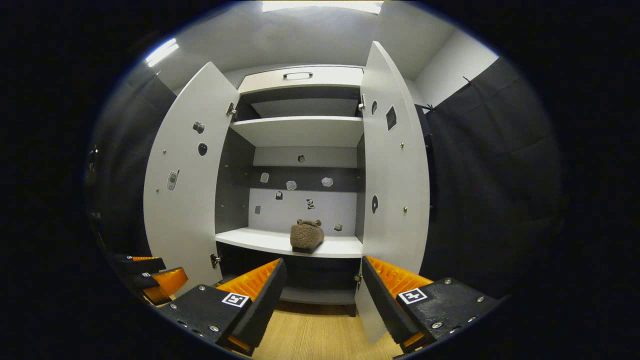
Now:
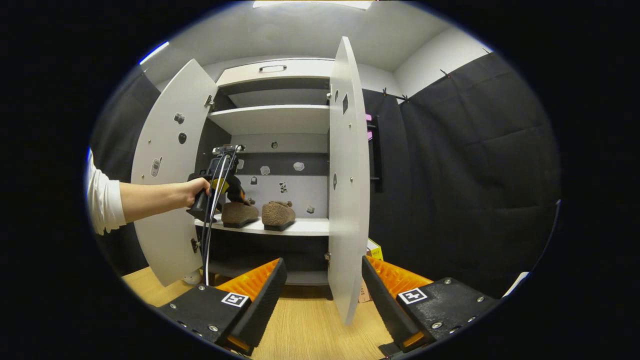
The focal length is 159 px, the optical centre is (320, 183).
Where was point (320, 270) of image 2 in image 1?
[347, 290]
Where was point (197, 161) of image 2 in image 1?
[219, 174]
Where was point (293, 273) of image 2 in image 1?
[317, 291]
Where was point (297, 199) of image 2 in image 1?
[325, 216]
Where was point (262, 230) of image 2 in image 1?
[290, 251]
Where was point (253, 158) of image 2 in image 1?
[279, 172]
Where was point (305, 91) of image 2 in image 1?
[333, 101]
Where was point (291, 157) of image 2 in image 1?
[319, 172]
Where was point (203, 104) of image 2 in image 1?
[225, 113]
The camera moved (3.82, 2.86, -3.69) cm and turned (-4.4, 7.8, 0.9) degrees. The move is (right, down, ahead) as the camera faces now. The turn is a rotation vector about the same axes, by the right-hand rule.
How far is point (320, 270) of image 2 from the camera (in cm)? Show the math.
In image 1: (347, 290)
Lens distortion: too large to triangulate
Depth ≈ 48.7 cm
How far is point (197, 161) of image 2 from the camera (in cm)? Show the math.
In image 1: (219, 174)
Lens distortion: too large to triangulate
Depth ≈ 43.8 cm
